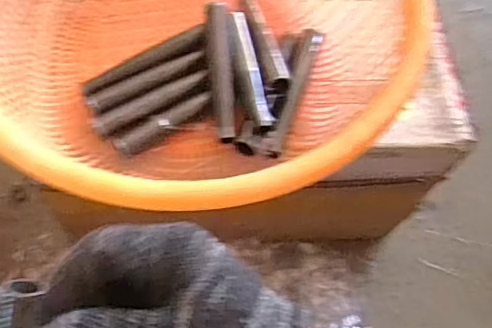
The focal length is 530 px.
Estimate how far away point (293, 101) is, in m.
0.507
